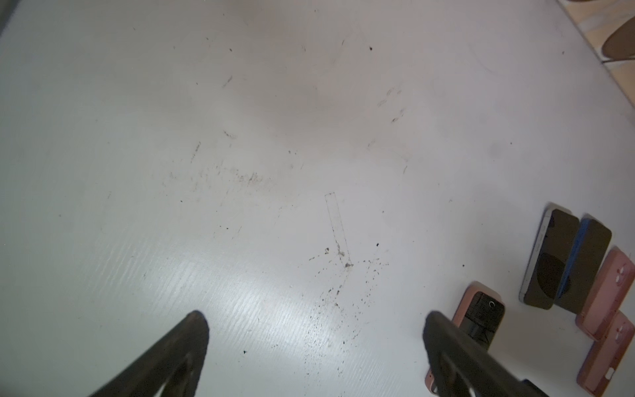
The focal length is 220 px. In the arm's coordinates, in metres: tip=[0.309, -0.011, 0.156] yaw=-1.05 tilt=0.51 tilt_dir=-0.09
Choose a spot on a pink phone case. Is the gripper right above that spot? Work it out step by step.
Pink phone case: pixel (462, 309)
Going straight down, the gripper lands at: (271, 243)
Offset right in the picture ~ 0.259 m
Offset up in the picture ~ -0.106 m
Picture right, in the arm's axes = (cos(yaw), sin(yaw)) = (cos(-1.05), sin(-1.05)) = (0.498, -0.867)
Picture up, in the arm's axes = (-sin(yaw), cos(yaw)) = (0.867, 0.498)
Move = offset right * picture right + offset up * picture up = 0.259 * (0.498, -0.867) + (-0.106) * (0.867, 0.498) = (0.037, -0.277) m
New position = tip + move = (0.309, -0.011) + (0.037, -0.277) = (0.346, -0.288) m
Length of the move = sqrt(0.037**2 + (-0.277)**2) = 0.279 m
Lined up (within 0.02 m)? 0.279 >= 0.02, so no
